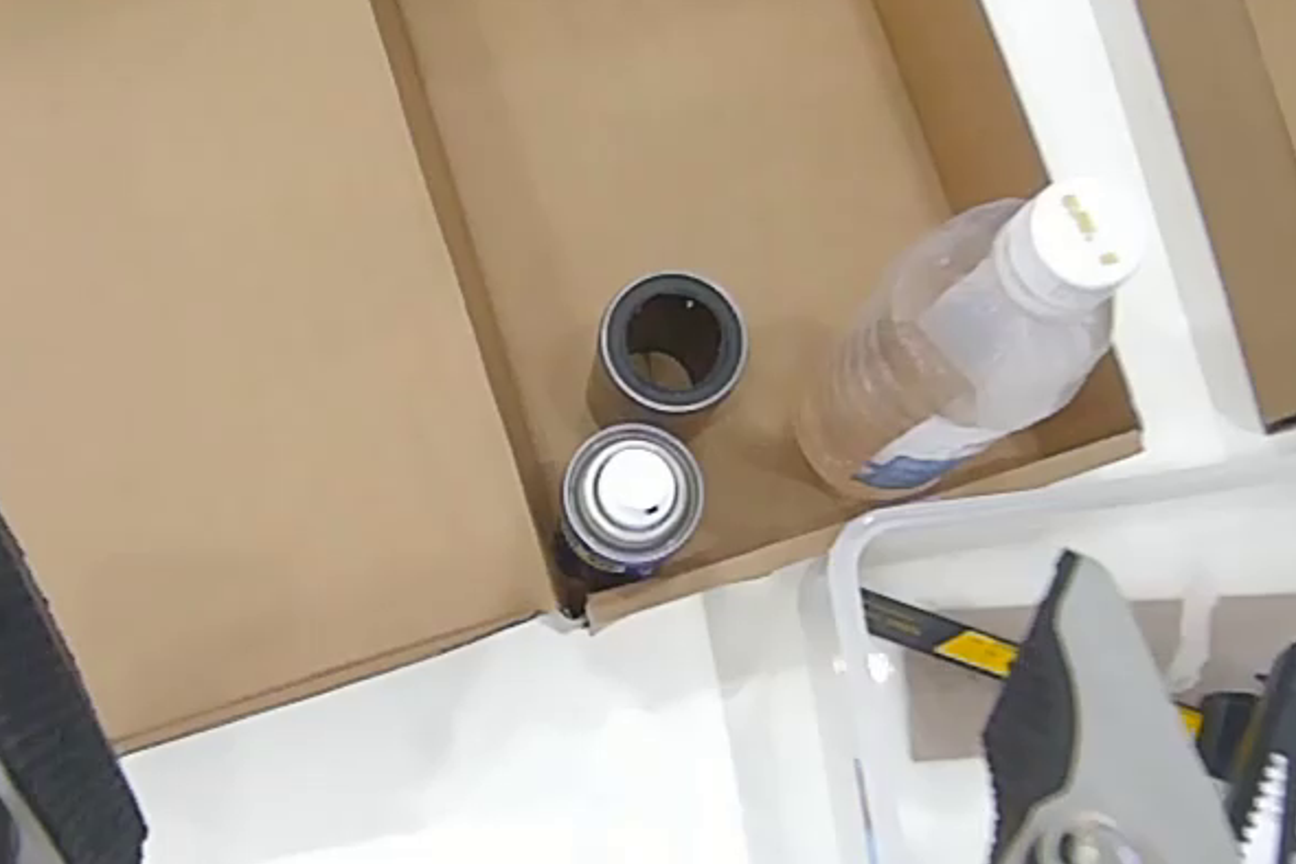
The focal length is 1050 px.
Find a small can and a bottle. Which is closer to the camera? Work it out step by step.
Small can: at (628, 516), depth ≈ 32.0 cm
Bottle: at (987, 323), depth ≈ 27.7 cm
Compare the depths: 27.7 < 32.0
Closer to the camera: bottle
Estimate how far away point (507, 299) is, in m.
0.432
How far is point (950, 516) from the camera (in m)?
0.359
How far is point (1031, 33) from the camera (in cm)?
45.8
